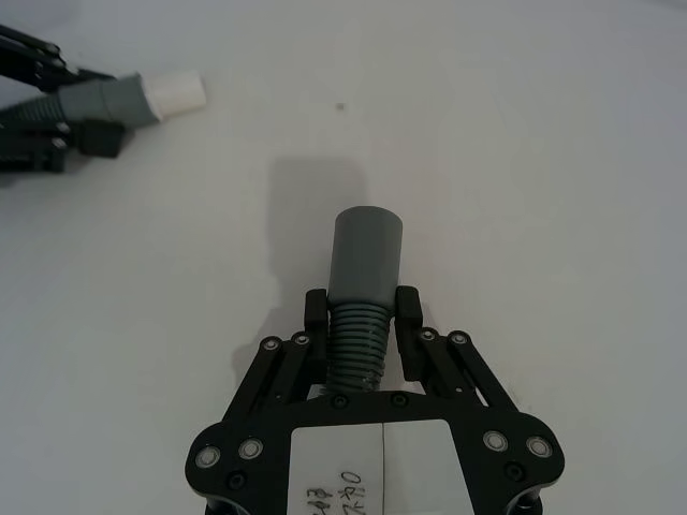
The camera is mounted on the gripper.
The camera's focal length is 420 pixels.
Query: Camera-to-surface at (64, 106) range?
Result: 19.0 centimeters
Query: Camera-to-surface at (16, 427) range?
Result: 16.8 centimeters
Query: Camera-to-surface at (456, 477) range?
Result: 9.8 centimeters
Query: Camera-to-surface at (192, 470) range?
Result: 10.2 centimeters
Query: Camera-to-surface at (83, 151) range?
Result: 19.6 centimeters
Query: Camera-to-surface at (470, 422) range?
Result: 11.0 centimeters
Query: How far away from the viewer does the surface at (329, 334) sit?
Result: 15.9 centimeters
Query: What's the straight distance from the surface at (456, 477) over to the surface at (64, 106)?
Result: 21.6 centimeters
